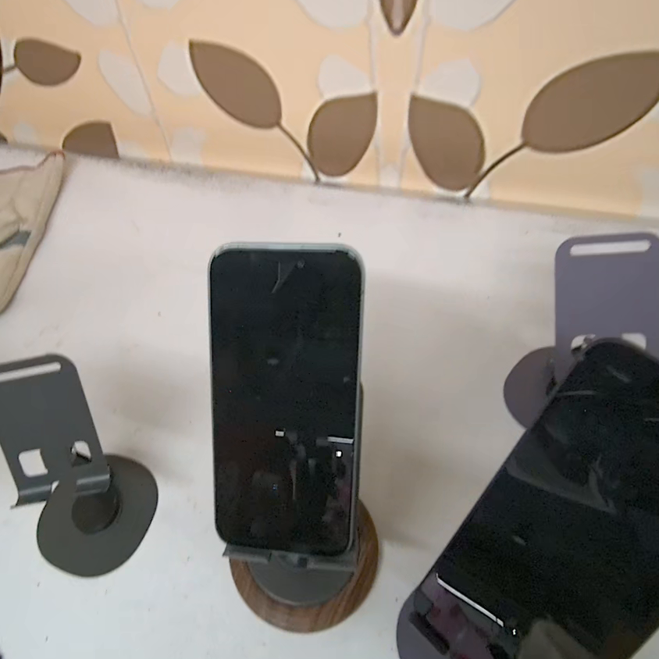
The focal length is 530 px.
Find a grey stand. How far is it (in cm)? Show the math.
Pixel: (58, 434)
Endpoints: (18, 362), (122, 563)
Size in pixels = √((122 - 18)² + (563 - 362)²) = 226 px
Real size ≈ 14.3 cm
Distance from the camera = focal length · real size / size in pixels = 530 · 14.3 / 226 = 33.5 cm
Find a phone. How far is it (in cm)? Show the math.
Pixel: (282, 291)
Endpoints: (286, 245), (286, 551)
Size in pixels = 551 - 245 = 306 px
Real size ≈ 14.3 cm
Distance from the camera = focal length · real size / size in pixels = 530 · 14.3 / 306 = 24.8 cm
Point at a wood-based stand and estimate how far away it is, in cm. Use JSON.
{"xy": [303, 619], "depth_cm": 30.7}
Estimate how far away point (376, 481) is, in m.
0.358
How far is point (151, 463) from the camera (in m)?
0.392
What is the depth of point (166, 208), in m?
0.585
